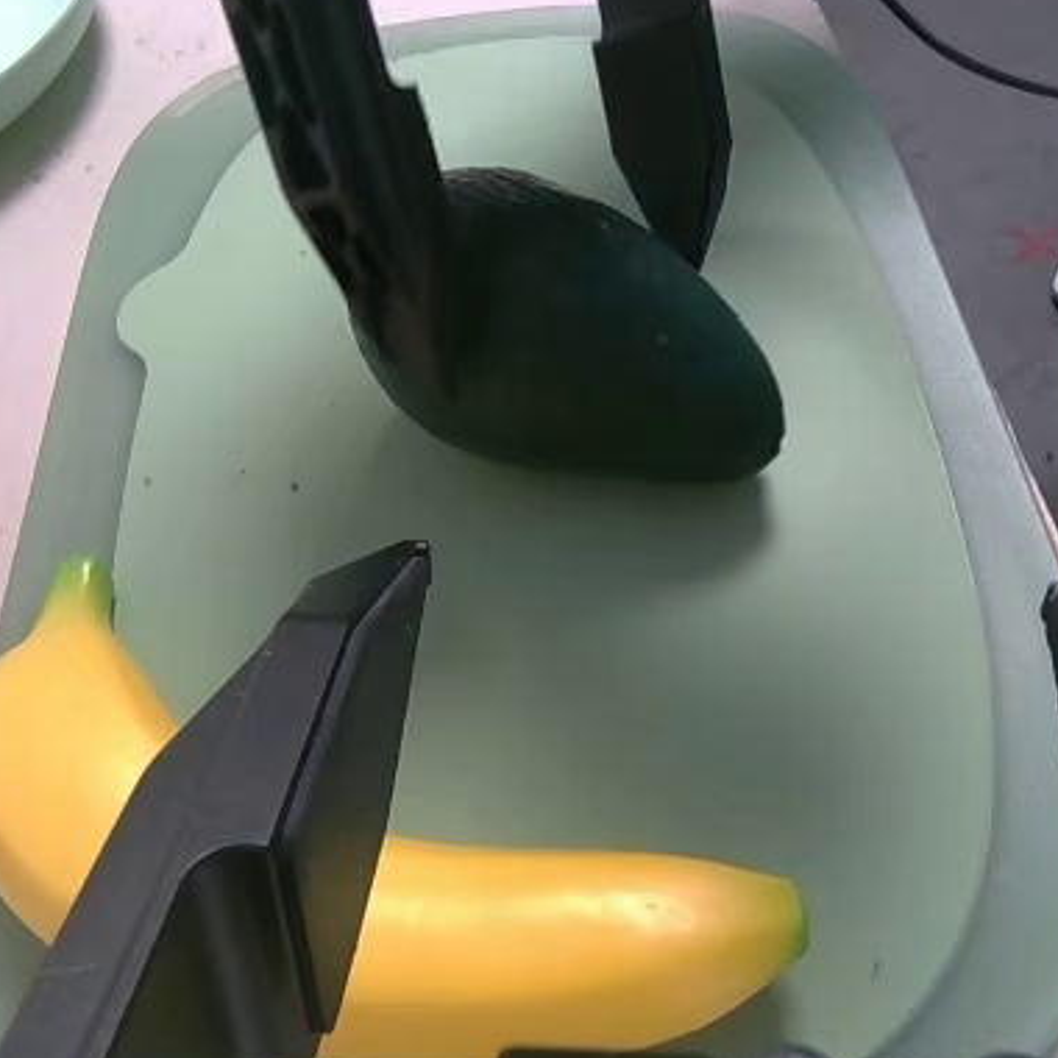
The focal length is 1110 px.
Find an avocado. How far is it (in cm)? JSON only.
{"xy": [599, 360], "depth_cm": 21.2}
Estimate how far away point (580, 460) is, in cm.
23.6
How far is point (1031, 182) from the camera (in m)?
1.28
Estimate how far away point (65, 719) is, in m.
0.19
